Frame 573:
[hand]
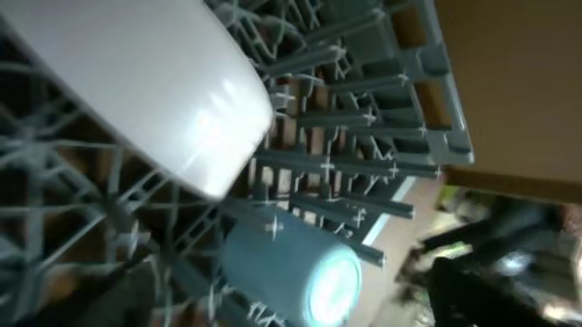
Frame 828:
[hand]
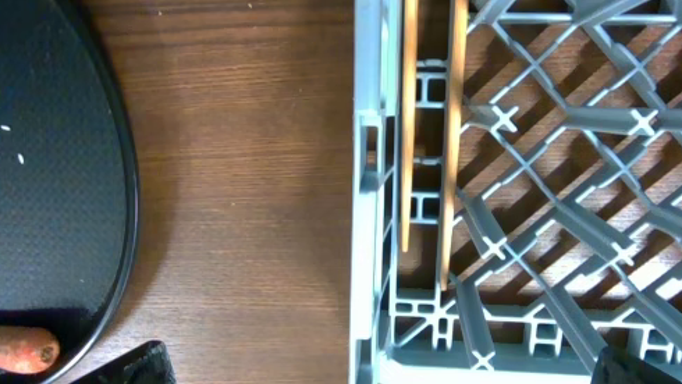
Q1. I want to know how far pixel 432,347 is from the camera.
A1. 28.0cm.

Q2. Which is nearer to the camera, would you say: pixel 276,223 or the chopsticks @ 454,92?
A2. The chopsticks @ 454,92.

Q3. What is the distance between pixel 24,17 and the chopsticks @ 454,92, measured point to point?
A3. 26.8cm.

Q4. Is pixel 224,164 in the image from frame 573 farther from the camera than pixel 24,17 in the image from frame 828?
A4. No.

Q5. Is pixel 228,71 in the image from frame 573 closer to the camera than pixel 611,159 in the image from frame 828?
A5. Yes.

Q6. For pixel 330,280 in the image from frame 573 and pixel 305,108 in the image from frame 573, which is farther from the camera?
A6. Pixel 305,108 in the image from frame 573.

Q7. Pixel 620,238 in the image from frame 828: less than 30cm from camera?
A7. Yes.

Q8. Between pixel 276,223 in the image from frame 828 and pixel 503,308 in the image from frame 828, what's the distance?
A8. 15.6cm.

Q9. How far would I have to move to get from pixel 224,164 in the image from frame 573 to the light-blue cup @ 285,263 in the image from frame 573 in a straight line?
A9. 8.8cm.

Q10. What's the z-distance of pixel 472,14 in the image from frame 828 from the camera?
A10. 23.9cm.

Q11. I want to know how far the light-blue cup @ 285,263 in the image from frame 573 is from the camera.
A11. 18.4cm.

